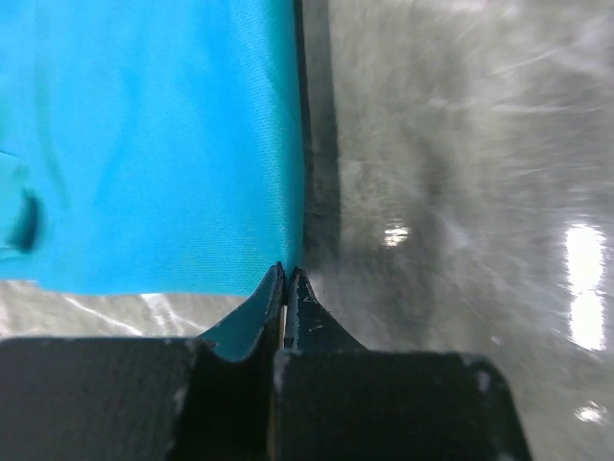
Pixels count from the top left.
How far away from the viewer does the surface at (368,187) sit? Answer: It's about 160 mm away.
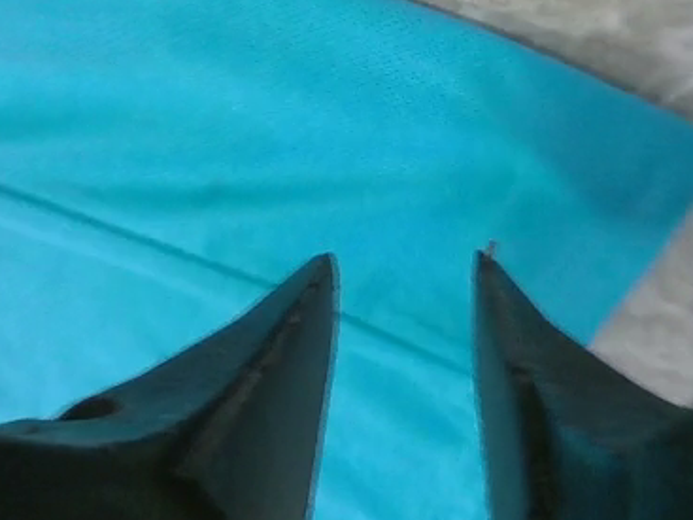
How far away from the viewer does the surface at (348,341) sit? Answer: It's about 244 mm away.
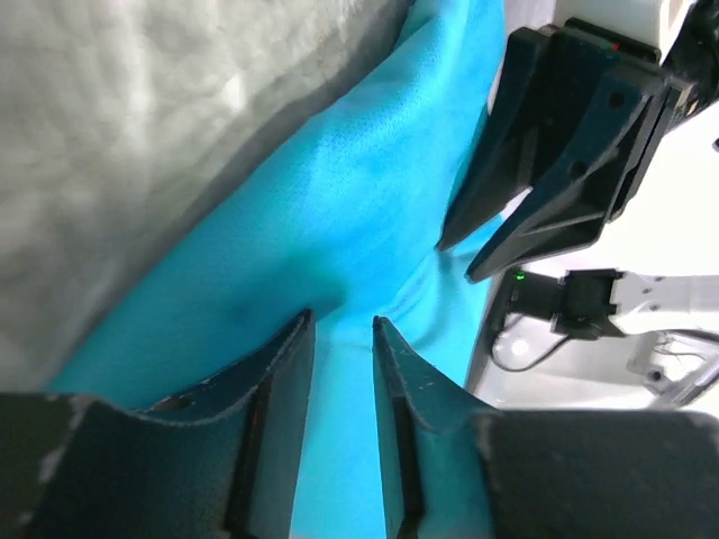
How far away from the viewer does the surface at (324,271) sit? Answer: It's about 147 mm away.
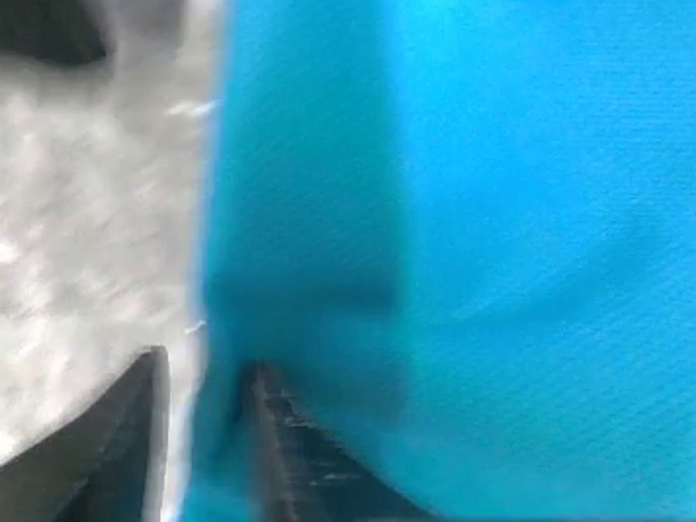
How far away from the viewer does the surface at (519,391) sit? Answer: It's about 149 mm away.
